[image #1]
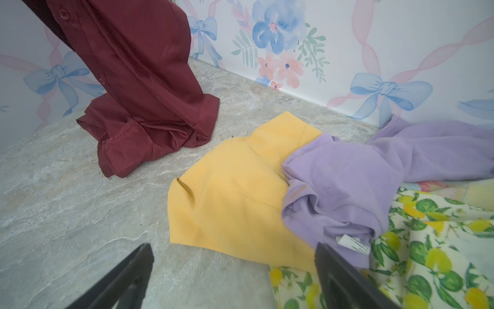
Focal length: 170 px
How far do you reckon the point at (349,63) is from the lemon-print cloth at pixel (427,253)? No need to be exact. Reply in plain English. Around 38 cm, point to point.
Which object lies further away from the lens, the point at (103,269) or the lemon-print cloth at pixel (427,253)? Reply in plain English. The point at (103,269) is more distant.
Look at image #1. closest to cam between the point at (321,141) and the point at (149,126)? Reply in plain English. The nearer one is the point at (321,141).
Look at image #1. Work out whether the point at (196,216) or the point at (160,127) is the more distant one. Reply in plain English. It's the point at (160,127).
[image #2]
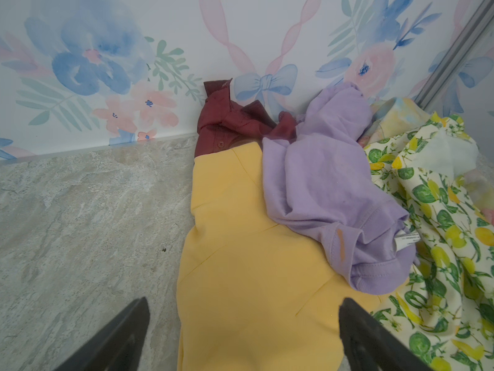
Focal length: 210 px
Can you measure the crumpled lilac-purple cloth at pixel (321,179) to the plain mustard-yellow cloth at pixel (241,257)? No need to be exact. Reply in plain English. It comes to 13 cm.
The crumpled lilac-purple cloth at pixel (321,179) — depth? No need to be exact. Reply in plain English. Approximately 27 cm.
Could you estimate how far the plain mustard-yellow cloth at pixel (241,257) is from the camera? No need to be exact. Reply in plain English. The camera is 23 cm from the plain mustard-yellow cloth at pixel (241,257).
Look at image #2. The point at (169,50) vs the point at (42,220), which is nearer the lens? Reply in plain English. I'd say the point at (42,220).
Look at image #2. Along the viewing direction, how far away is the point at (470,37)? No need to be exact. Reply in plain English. Close to 50 cm.
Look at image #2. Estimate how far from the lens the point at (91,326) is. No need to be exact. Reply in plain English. About 22 cm from the camera.
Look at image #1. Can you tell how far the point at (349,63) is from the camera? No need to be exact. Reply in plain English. Somewhere near 41 cm.
